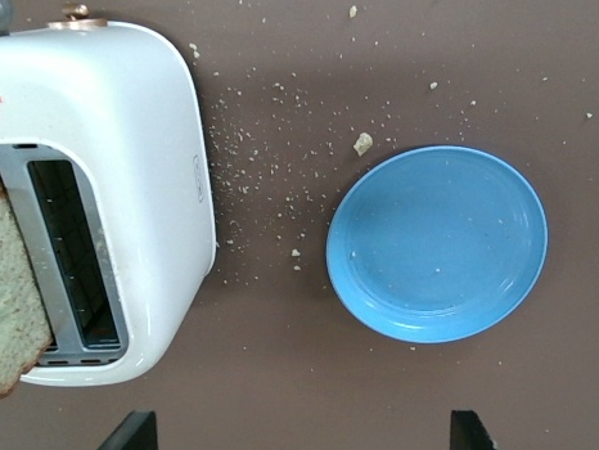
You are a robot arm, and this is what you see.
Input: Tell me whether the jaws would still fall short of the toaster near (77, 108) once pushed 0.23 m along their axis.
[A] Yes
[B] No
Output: B
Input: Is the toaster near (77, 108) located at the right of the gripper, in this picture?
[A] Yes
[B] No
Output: B
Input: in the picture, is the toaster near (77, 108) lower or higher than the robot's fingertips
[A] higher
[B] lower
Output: A
